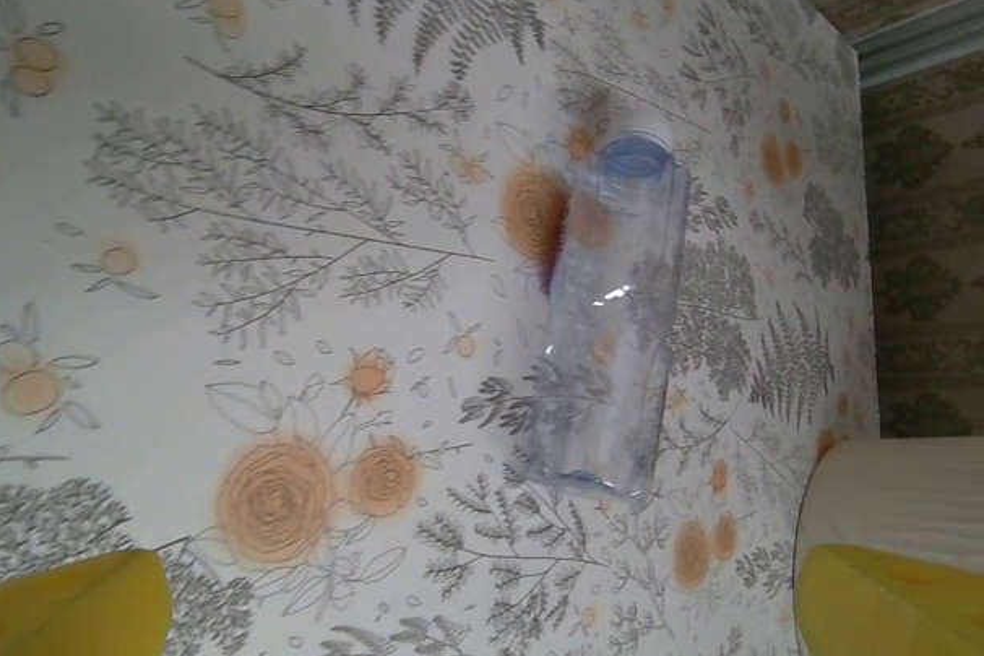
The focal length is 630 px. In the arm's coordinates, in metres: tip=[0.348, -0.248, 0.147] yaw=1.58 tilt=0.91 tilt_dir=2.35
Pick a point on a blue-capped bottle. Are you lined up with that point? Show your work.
Blue-capped bottle: at (603, 367)
Spot straight below the gripper: (188, 506)
Gap right in the image ≈ 0.153 m
Gap up in the image ≈ 0.047 m
Image right, in the arm's axes = (cos(yaw), sin(yaw)) = (cos(1.58), sin(1.58)) = (-0.009, 1.000)
Image up, in the arm's axes = (-sin(yaw), cos(yaw)) = (-1.000, -0.009)
Move = gap right * image right + gap up * image up = 0.153 * (-0.009, 1.000) + 0.047 * (-1.000, -0.009) = (-0.048, 0.153) m
Target = tip + move = (0.348, -0.248) + (-0.048, 0.153) = (0.300, -0.095) m
Distance to move = sqrt((-0.048)^2 + 0.153^2) = 0.160 m
Lined up (within 0.02 m)? 0.160 >= 0.02, so no
